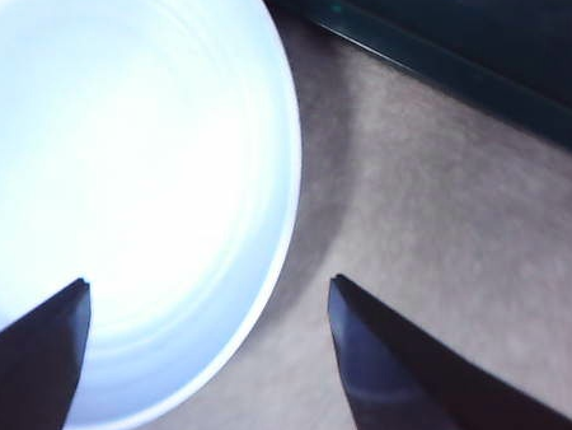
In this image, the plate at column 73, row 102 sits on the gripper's left.
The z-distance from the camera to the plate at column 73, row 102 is 23 cm.
